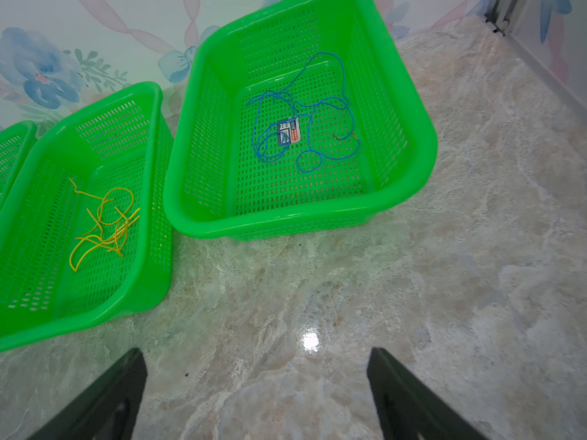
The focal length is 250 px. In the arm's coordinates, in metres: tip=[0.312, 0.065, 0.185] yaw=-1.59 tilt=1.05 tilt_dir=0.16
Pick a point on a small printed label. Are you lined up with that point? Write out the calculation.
Small printed label: at (289, 127)
Where the gripper would land, going straight down: (317, 376)
Gap right in the picture ≈ -0.006 m
Gap up in the picture ≈ 0.326 m
Picture right, in the arm's axes = (cos(yaw), sin(yaw)) = (cos(-1.59), sin(-1.59)) = (-0.019, -1.000)
Picture up, in the arm's axes = (-sin(yaw), cos(yaw)) = (1.000, -0.019)
Move = gap right × picture right + gap up × picture up = -0.006 × (-0.019, -1.000) + 0.326 × (1.000, -0.019) = (0.326, 0.000) m
New position = tip + move = (0.312, 0.065) + (0.326, 0.000) = (0.638, 0.065) m
Distance to move = √(0.326² + 0.000²) = 0.326 m
Lined up (within 0.02 m)? 0.326 ≥ 0.02, so no
